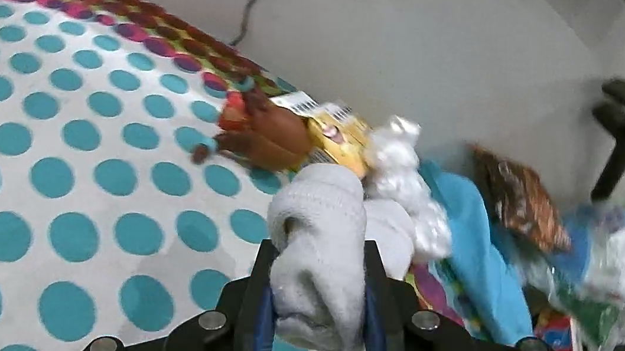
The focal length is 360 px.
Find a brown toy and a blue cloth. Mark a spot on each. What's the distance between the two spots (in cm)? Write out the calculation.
Brown toy: at (261, 132), depth ≈ 22.1 cm
Blue cloth: at (491, 284), depth ≈ 23.8 cm
Gap across the image ≈ 19.7 cm
Depth gap = 23.8 - 22.1 = 1.7 cm
Straight-line distance = √(gap across the image² + depth gap²) = √(19.7² + 1.7²) = 19.8 cm
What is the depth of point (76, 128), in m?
0.169
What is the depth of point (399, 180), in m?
0.248
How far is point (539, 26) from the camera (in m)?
0.322
